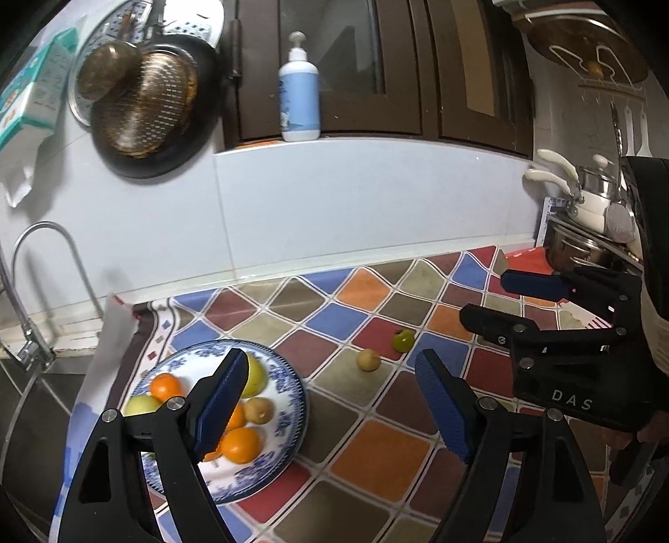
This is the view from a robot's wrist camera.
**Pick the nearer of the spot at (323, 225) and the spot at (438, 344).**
That would be the spot at (438, 344).

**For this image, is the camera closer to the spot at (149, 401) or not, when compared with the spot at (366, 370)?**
yep

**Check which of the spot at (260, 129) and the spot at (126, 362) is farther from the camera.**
That would be the spot at (260, 129).

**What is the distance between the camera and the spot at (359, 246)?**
I'd estimate 433 mm.

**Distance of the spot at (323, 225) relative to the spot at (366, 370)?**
Roughly 234 mm.

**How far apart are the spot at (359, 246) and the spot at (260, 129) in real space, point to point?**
About 266 mm.

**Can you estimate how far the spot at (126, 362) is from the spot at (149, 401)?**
It comes to 159 mm.

